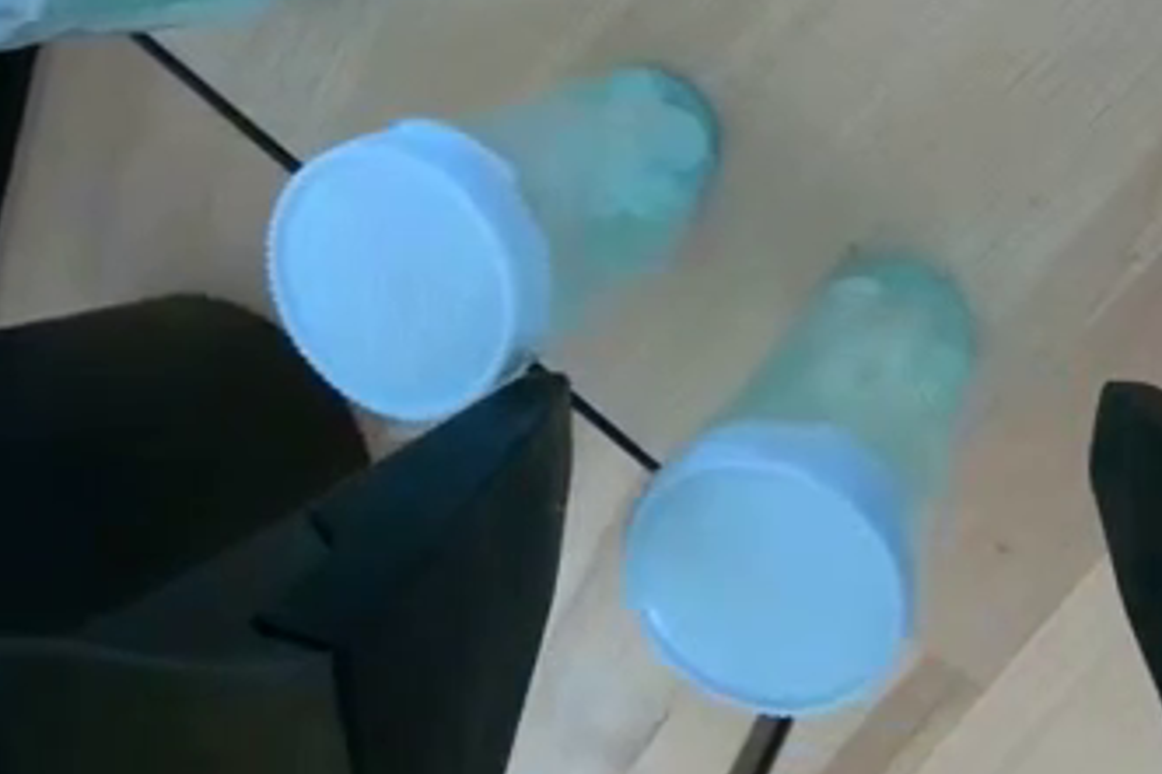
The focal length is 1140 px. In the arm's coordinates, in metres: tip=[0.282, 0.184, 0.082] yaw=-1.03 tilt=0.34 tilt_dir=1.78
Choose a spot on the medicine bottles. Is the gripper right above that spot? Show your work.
Medicine bottles: pixel (778, 520)
Where the gripper would land: (839, 439)
Offset right in the image ≈ -0.001 m
Offset up in the image ≈ -0.001 m
Image right, in the arm's axes = (cos(yaw), sin(yaw)) = (cos(-1.03), sin(-1.03)) = (0.515, -0.857)
Image up, in the arm's axes = (-sin(yaw), cos(yaw)) = (0.857, 0.515)
Move = offset right * image right + offset up * image up = -0.001 * (0.515, -0.857) + (-0.001) * (0.857, 0.515) = (-0.001, 0.000) m
New position = tip + move = (0.282, 0.184) + (-0.001, 0.000) = (0.281, 0.184) m
Length of the move = sqrt((-0.001)^2 + 0.000^2) = 0.001 m
Lined up (within 0.02 m)? 0.001 < 0.02, so yes
